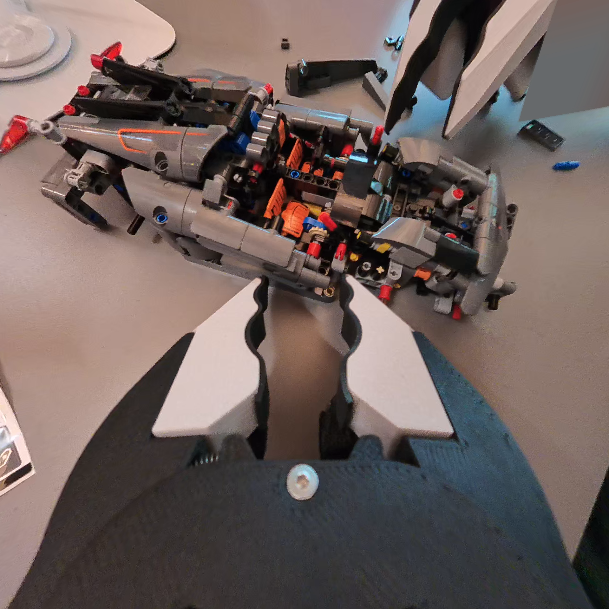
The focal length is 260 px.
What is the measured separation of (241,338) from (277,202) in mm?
97

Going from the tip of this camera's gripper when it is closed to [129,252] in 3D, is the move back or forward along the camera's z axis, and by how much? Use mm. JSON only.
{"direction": "forward", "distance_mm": 20}

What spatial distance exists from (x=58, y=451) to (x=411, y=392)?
0.588 ft

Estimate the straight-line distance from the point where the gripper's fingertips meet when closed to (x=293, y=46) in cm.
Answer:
24.6

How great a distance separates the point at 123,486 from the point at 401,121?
0.919 feet

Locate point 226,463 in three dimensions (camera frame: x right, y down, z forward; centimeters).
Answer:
(-1.6, 3.2, 5.2)

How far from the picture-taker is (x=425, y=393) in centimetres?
7.1

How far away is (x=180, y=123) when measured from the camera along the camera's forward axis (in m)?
0.130

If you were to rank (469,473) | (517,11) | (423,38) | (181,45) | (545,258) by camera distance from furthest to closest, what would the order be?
(181,45), (545,258), (423,38), (517,11), (469,473)

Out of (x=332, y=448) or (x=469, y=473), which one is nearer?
(x=469, y=473)

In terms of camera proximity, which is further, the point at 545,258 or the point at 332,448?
the point at 545,258

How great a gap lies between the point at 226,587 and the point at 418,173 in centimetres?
17.9

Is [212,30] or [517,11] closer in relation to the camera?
[517,11]

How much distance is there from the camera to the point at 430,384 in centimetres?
7.3

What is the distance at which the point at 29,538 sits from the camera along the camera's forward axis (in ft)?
0.403

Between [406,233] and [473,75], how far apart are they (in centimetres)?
9.3

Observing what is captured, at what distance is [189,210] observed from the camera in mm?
130

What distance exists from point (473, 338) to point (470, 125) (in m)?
0.188

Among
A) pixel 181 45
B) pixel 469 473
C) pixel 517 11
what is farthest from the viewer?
pixel 181 45

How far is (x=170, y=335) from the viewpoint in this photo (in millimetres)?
156

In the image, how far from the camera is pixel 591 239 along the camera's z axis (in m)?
0.188

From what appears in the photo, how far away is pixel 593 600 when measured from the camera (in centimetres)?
13.2

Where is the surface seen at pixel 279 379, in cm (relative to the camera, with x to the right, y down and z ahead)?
(-1.5, 4.4, 15.1)

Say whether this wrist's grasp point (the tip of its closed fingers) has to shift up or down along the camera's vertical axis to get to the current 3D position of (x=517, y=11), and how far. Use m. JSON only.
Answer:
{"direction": "up", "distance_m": 0.125}

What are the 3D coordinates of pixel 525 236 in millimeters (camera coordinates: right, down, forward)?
(162, -50, 187)

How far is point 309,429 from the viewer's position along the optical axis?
0.469 ft

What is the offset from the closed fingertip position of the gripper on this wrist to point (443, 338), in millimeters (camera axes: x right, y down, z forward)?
(88, 37, 10)
